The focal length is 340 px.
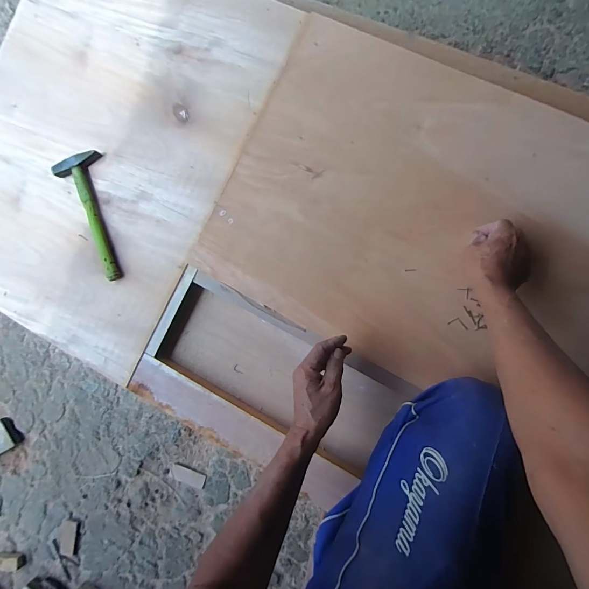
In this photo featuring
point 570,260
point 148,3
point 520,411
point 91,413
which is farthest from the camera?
point 91,413

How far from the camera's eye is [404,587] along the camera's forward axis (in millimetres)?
382

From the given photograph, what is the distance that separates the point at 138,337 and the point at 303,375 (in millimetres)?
336

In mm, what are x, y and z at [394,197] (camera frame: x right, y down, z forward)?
(166, -160, 565)

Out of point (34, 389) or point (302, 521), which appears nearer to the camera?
point (302, 521)

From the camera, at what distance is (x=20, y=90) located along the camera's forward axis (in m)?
0.654

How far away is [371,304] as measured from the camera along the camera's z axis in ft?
1.883

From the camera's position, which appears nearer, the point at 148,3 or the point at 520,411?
the point at 520,411

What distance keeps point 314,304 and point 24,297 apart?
0.545 m

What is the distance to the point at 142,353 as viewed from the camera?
0.624 meters

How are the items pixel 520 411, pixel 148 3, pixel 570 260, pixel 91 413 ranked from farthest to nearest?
pixel 91 413, pixel 148 3, pixel 570 260, pixel 520 411

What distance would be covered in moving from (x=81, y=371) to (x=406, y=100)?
2.736ft

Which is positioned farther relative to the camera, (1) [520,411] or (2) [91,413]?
(2) [91,413]

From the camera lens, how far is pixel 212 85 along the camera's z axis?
0.610m

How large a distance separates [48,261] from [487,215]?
78.5 centimetres

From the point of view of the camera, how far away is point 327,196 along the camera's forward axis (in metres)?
0.583

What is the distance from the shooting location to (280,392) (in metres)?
0.612

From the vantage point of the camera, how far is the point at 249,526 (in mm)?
406

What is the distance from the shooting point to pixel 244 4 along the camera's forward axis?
605 mm

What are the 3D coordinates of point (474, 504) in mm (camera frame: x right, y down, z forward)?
(210, 245, 399)

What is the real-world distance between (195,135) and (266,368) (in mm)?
440

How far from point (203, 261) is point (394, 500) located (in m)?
0.460

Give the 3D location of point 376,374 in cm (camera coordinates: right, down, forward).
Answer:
(13.7, 13.4, 57.3)
